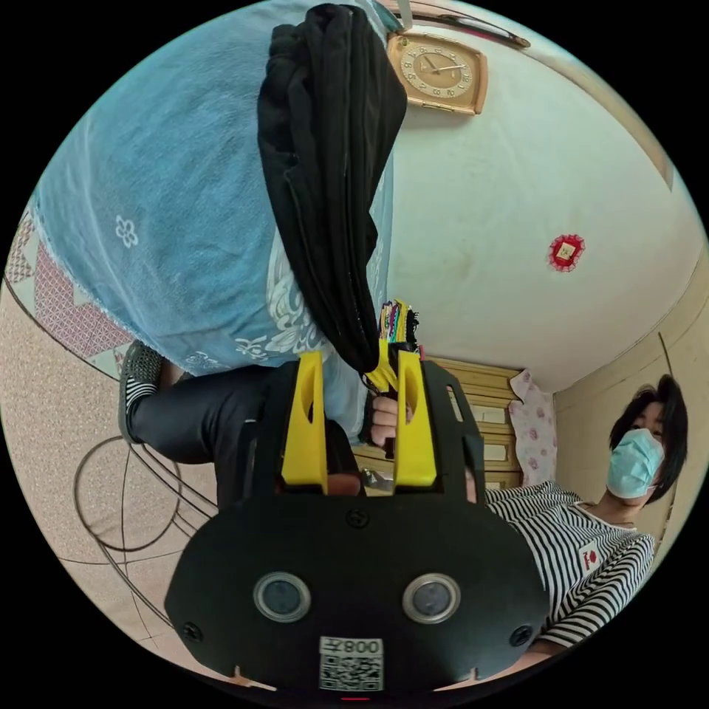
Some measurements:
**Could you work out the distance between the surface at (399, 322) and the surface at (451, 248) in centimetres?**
~54.6 cm

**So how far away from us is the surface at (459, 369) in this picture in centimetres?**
~198.7 cm

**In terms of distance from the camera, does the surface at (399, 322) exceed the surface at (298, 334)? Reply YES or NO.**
YES

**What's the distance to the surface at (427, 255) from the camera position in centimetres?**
~111.5 cm

